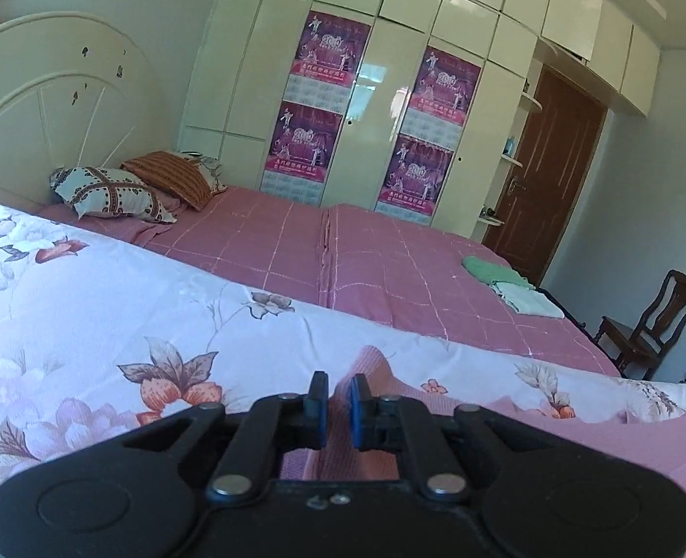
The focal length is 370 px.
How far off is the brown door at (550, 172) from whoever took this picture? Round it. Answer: About 267 cm from the camera.
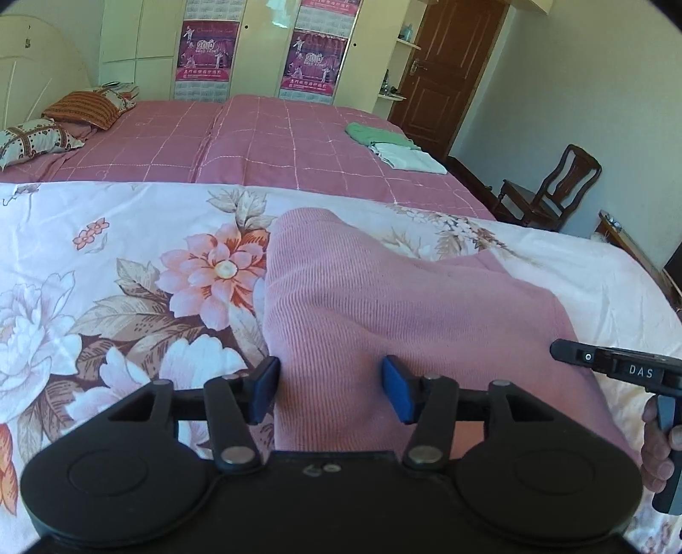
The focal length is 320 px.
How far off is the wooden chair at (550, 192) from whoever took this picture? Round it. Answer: About 196 cm from the camera.
